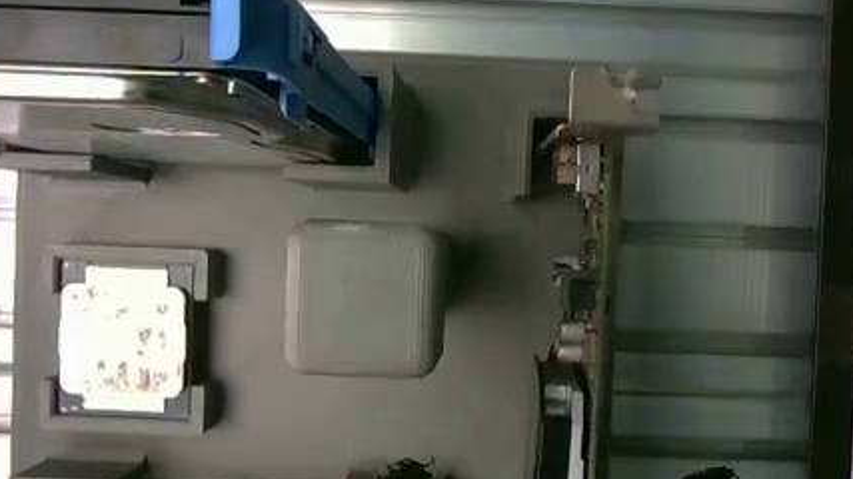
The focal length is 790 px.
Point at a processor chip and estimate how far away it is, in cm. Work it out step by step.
Location: (122, 318)
Opposite edges: (122, 268), (122, 412)
Apparent size = 412 - 268 = 144 px
Actual size ≈ 5.0 cm
Depth = focal length * actual size / apparent size = 790 * 5.0 / 144 = 27.4 cm
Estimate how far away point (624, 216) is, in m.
0.29
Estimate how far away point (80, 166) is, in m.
0.24
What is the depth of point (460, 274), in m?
0.28
